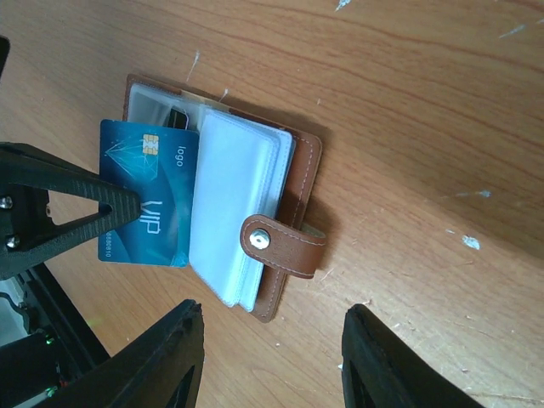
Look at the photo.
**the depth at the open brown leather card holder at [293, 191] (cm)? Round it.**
16 cm

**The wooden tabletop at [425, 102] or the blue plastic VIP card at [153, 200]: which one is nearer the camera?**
the wooden tabletop

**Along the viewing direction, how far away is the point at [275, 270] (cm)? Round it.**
17 cm

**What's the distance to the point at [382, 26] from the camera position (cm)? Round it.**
13 cm

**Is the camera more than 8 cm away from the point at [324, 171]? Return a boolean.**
true

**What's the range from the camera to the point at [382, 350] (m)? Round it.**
0.07 m

